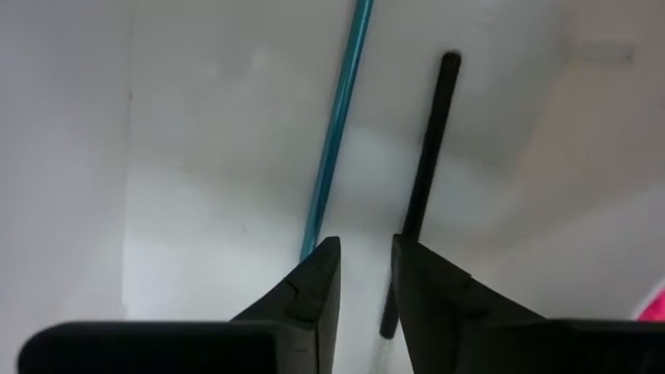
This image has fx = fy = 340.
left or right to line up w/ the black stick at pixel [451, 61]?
right
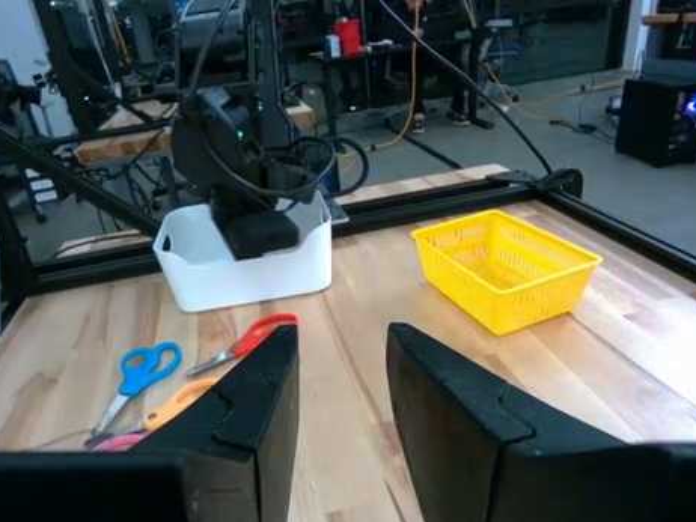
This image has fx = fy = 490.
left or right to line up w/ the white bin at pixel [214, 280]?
left
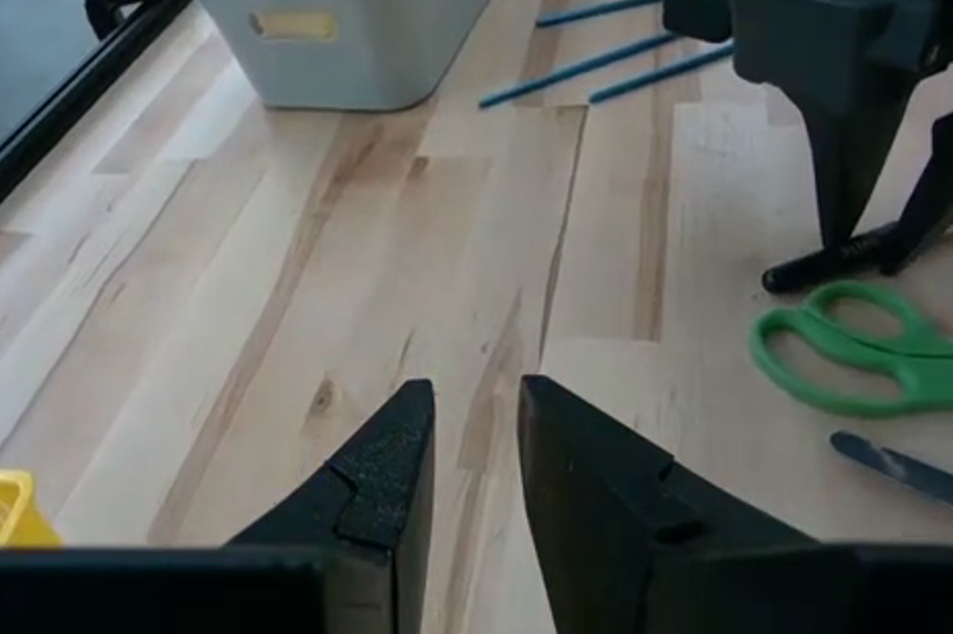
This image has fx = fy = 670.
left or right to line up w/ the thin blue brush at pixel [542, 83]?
right
